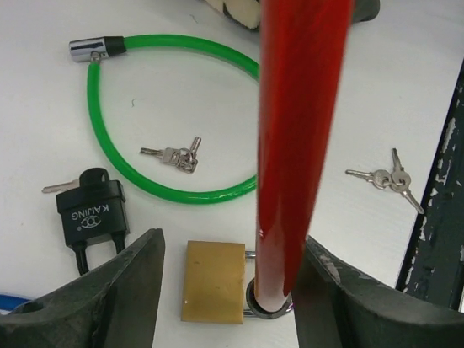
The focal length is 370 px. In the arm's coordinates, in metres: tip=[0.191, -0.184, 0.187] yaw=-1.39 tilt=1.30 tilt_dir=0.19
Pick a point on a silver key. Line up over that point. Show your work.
Silver key: pixel (65, 186)
Where the gripper would land: (232, 294)
Gap right in the image ≈ -0.157 m
Gap up in the image ≈ 0.101 m
Image right, in the arm's axes = (cos(yaw), sin(yaw)) = (cos(-1.39), sin(-1.39)) = (0.180, -0.984)
Image up, in the arm's axes = (-sin(yaw), cos(yaw)) = (0.984, 0.180)
Move = gap right × image right + gap up × image up = -0.157 × (0.180, -0.984) + 0.101 × (0.984, 0.180) = (0.071, 0.173) m
Target = tip + move = (0.191, -0.184) + (0.071, 0.173) = (0.262, -0.011) m
Length of the move = √(0.071² + 0.173²) = 0.187 m
Lined up to begin with (within 0.02 m)? 0.187 ≥ 0.02, so no
